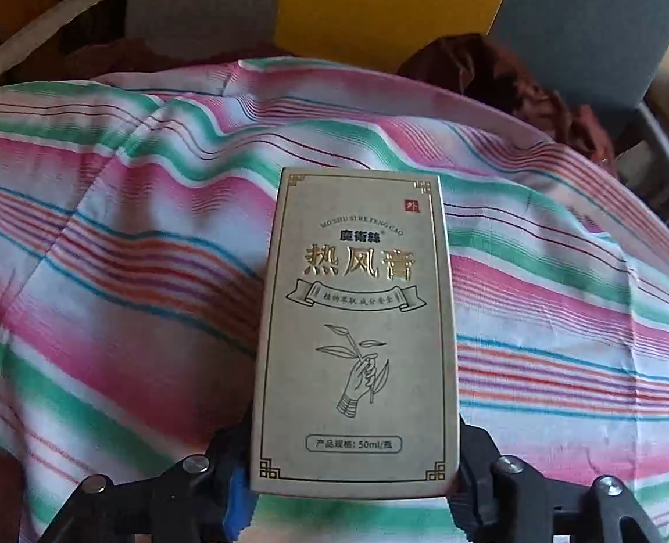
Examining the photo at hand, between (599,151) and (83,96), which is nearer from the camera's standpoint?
(83,96)

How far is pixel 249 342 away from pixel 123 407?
0.054m

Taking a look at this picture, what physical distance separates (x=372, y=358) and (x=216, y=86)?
0.710 feet

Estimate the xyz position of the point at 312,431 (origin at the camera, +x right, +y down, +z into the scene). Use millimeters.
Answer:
(-6, 38, 80)

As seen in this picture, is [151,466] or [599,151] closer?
[151,466]

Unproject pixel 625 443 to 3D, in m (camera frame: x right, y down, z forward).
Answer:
(0.163, 0.094, 0.133)

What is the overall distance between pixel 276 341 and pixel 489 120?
0.740 ft

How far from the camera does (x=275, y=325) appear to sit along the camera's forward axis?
3.62 inches

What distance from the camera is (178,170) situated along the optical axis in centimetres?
15.6

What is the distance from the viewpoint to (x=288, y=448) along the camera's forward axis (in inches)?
3.06

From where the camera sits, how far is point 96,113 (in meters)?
0.176

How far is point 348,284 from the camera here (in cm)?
9.8

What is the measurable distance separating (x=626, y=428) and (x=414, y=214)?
0.583ft

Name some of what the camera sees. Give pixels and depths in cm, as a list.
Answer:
- pale gold carton [356, 324]: 9.3 cm
- striped cloth [69, 302]: 12.1 cm

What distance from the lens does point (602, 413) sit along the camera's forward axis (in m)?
0.140

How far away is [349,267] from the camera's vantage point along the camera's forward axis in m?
0.101

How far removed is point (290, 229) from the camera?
0.106 m

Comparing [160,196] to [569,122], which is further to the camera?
[569,122]
